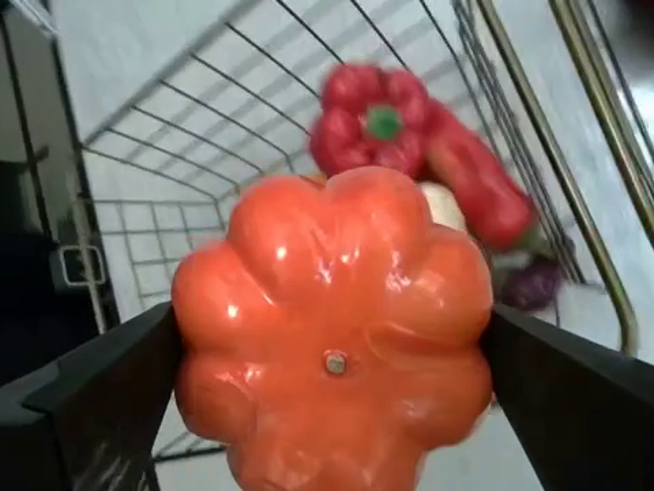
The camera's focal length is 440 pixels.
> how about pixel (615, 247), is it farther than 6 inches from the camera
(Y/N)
Y
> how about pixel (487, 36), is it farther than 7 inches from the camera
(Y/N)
Y
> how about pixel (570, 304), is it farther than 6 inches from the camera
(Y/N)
Y
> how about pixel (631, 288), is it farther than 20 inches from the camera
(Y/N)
N
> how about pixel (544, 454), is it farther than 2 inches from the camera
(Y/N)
Y
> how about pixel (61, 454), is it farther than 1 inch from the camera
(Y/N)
Y
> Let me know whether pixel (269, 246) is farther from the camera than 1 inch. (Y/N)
Y
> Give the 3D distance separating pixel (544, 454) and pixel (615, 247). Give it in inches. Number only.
8.7
